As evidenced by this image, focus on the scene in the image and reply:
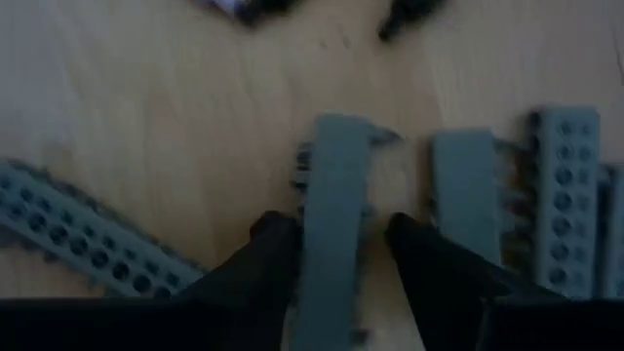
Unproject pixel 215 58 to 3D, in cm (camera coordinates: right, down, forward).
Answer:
(-2.9, -3.5, 9.3)

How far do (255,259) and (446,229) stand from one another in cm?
5.4

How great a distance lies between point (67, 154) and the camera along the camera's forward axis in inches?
3.70

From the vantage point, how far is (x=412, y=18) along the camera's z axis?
91 mm

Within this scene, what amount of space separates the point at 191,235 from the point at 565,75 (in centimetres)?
11.9

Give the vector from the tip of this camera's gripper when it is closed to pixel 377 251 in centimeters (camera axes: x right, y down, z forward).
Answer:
(0.8, 0.2, -1.9)

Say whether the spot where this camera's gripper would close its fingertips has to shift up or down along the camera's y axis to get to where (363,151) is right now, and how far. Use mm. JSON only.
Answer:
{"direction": "up", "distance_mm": 27}

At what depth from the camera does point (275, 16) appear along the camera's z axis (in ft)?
0.30

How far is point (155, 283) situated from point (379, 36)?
0.317 feet

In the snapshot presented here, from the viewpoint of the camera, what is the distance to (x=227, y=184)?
0.302 ft

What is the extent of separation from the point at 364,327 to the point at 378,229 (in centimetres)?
2.9

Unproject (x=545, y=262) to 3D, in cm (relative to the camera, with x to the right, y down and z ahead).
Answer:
(6.3, 2.3, 8.5)

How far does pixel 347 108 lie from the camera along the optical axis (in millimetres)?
93

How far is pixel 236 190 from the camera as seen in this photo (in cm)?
9.2

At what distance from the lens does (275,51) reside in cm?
9.3

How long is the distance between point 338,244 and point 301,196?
1.7cm

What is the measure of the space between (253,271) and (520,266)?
7.8 centimetres

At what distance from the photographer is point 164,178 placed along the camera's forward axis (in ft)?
0.31

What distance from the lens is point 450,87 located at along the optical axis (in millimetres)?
92

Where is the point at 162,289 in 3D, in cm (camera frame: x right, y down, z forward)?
(-4.4, 3.2, 9.1)

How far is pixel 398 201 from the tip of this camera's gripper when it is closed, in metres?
0.03

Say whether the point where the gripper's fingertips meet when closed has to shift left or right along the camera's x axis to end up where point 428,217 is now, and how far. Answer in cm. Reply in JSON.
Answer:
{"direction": "right", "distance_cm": 2.3}
